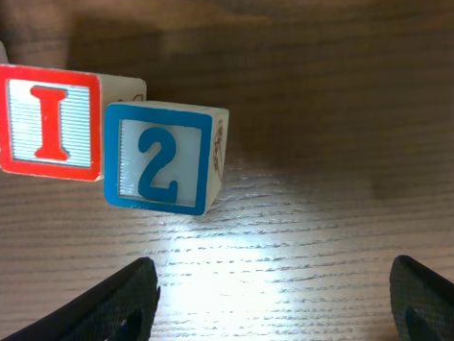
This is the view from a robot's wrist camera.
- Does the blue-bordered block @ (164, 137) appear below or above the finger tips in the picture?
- Above.
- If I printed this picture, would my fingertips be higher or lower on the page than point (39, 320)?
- Higher.
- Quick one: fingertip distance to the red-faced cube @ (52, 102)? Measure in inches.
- 3.1in.
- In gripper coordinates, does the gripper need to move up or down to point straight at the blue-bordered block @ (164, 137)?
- Up.
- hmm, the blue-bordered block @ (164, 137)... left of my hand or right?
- Left.
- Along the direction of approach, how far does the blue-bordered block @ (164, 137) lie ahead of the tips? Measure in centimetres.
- 0.7cm.
